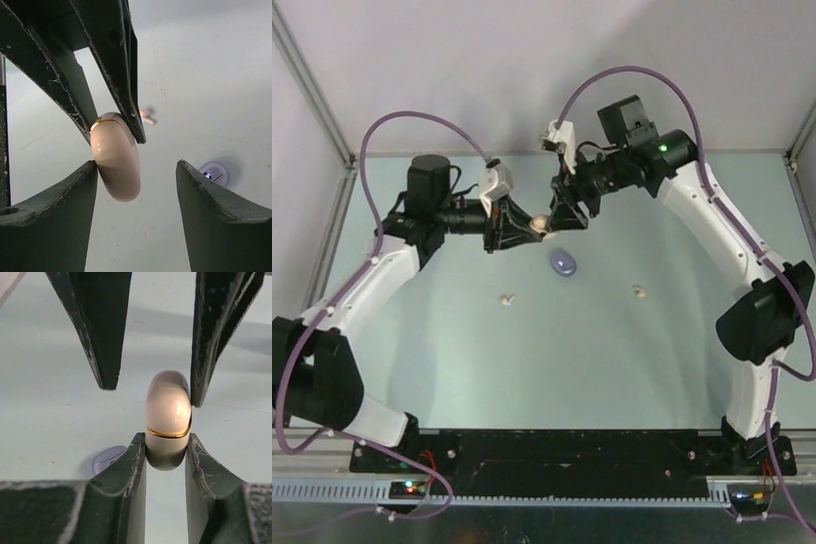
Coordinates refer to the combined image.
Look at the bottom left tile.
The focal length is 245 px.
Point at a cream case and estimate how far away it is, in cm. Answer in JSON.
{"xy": [168, 416], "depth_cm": 11.2}
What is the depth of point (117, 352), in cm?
13.1
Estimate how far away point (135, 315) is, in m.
0.552
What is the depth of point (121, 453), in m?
0.374
